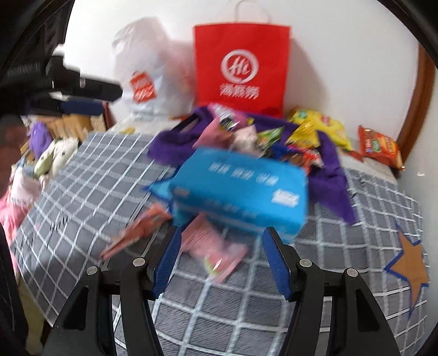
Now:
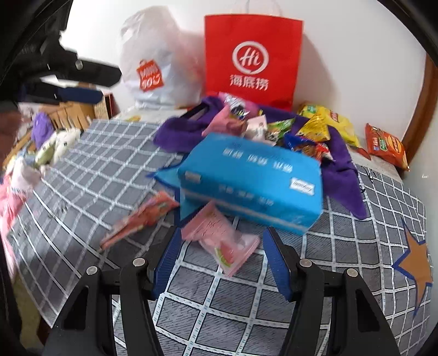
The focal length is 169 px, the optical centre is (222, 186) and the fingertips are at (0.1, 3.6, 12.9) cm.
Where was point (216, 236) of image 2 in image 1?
[205, 247]
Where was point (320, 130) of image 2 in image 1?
[309, 137]
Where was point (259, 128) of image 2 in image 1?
[247, 139]
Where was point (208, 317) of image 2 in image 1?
[199, 320]
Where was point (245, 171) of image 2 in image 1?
[231, 185]
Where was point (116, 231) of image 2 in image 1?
[114, 243]
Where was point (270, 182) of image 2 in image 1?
[253, 195]
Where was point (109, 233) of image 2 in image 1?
[108, 245]
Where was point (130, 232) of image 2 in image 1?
[127, 244]
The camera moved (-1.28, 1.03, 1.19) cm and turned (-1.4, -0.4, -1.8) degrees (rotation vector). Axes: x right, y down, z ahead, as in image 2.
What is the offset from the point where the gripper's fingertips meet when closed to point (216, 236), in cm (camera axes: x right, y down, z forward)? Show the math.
Match in image 1: (205, 247)
Lens distortion: too large to triangulate
Estimated depth: about 16.2 cm
Right of the camera: about -0.6 cm
Down from the camera: about 5.0 cm
From the fingertips = (right, down, depth) - fingertips = (-0.6, 5.0, 16.2) - (0.1, 3.6, 12.9) = (-0.7, 1.4, 3.3) cm
If I closed now, would that point be between the fingertips? no
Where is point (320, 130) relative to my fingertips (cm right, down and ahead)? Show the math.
Match in image 1: (309, 137)
Lens distortion: too large to triangulate
Estimated depth: about 26.2 cm
Right of the camera: about 18.1 cm
Down from the camera: about -10.3 cm
From the fingertips = (right, down, depth) - fingertips = (18.1, -10.3, 26.2) - (0.1, 3.6, 12.9) = (18.0, -13.9, 13.3) cm
If I closed now, would that point be between the fingertips? no
